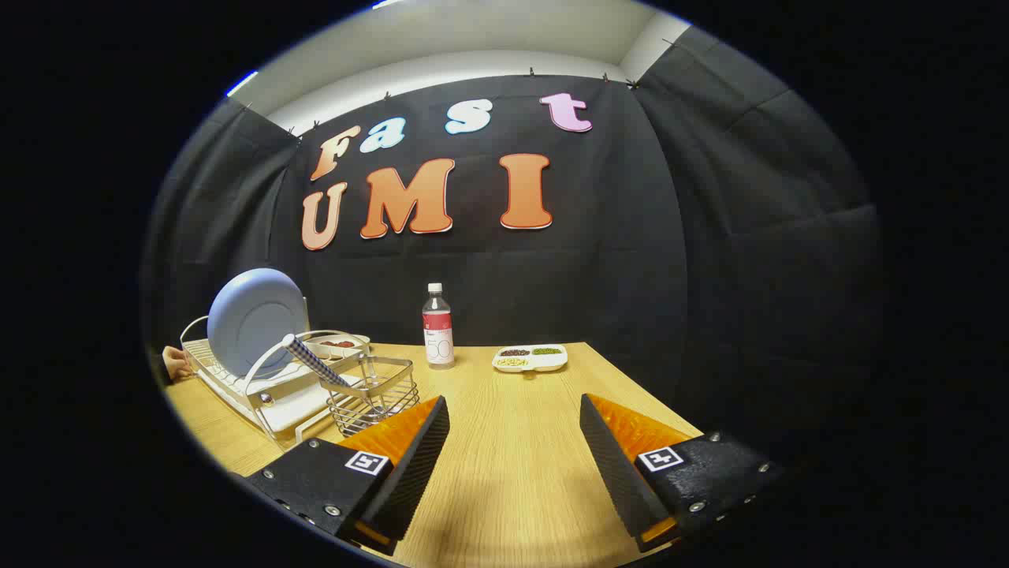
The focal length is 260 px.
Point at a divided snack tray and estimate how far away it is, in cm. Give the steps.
Pixel: (530, 357)
Edge pixels: (492, 361), (567, 357)
Size in pixels = √((567 − 492)² + (361 − 357)²) = 75 px
True size ≈ 14.9 cm
Distance from the camera = focal length × true size ÷ size in pixels = 260 × 14.9 ÷ 75 = 51.7 cm
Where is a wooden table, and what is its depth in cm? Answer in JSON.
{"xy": [504, 472], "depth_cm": 16.3}
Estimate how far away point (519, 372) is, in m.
0.450
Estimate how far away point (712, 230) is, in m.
0.550
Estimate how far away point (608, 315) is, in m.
0.731
